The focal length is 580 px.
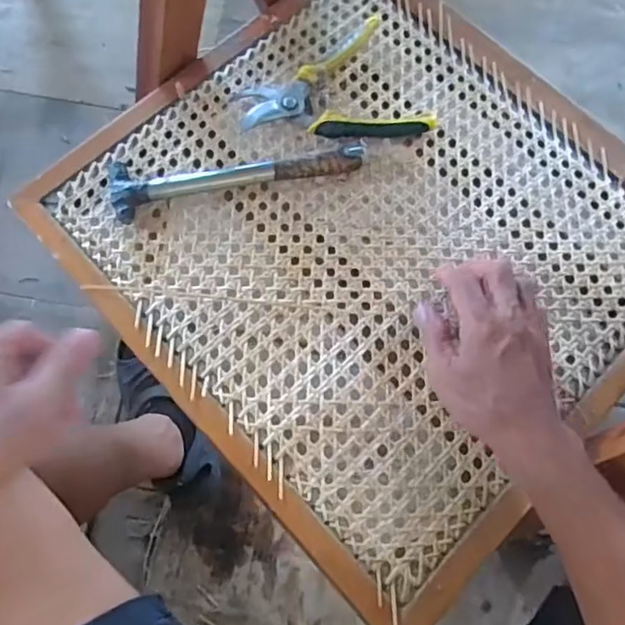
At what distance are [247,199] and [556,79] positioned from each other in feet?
2.849

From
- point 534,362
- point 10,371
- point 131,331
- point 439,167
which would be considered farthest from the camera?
point 439,167

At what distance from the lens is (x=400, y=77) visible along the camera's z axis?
58.3 centimetres

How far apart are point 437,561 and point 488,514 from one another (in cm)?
5.4

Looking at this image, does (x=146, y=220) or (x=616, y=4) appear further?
(x=616, y=4)

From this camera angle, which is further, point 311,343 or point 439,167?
point 439,167

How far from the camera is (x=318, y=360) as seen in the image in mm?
498

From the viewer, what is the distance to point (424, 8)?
0.602m

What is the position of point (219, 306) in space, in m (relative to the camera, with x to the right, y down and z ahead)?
(-0.082, -0.006, 0.506)

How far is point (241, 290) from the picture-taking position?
20.08 inches

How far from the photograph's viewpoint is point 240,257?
51.8cm

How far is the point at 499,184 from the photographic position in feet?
1.816

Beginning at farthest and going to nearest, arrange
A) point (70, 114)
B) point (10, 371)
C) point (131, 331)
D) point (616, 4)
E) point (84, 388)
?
point (616, 4)
point (70, 114)
point (84, 388)
point (131, 331)
point (10, 371)

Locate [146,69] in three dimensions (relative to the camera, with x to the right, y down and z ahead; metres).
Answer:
(-0.168, -0.246, 0.569)

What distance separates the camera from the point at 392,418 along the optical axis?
485 millimetres

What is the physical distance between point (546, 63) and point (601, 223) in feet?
2.450

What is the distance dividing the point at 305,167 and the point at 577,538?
1.158 ft

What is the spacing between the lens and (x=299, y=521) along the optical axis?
45.9cm

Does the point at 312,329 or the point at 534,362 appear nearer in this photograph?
the point at 534,362

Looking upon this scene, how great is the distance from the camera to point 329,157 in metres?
0.527

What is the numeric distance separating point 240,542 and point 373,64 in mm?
676

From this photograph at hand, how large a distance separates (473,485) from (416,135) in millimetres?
321

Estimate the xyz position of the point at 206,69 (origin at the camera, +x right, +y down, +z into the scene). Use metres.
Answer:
(-0.107, -0.245, 0.571)
